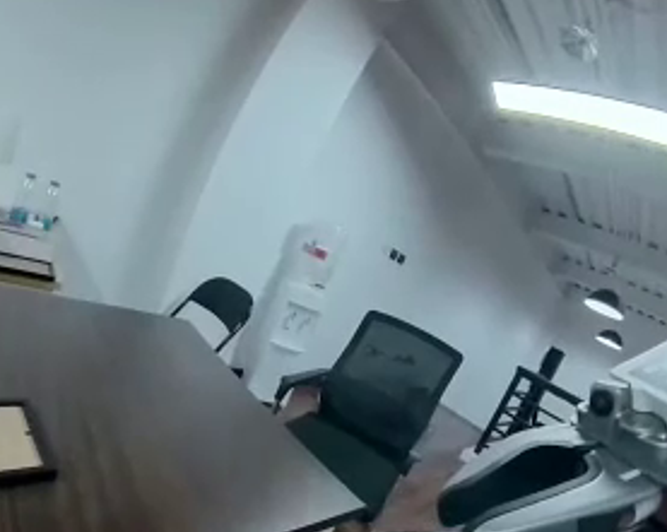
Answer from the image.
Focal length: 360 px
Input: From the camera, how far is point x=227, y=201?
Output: around 6.1 feet
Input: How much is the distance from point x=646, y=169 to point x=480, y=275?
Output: around 6.4 feet
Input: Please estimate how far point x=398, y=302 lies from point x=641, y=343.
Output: around 10.4 feet
